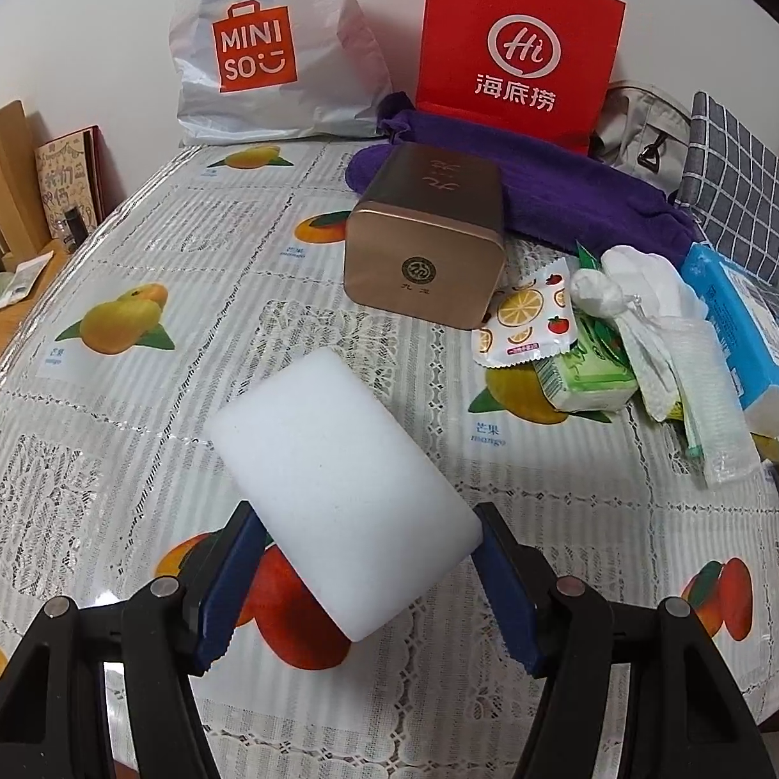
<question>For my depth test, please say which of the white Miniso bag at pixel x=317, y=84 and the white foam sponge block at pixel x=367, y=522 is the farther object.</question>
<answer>The farther one is the white Miniso bag.</answer>
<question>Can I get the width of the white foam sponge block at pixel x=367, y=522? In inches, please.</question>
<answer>That'd be about 1.9 inches.</answer>
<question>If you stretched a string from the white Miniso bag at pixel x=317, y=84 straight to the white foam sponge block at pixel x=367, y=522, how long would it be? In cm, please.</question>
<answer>It's about 40.9 centimeters.</answer>
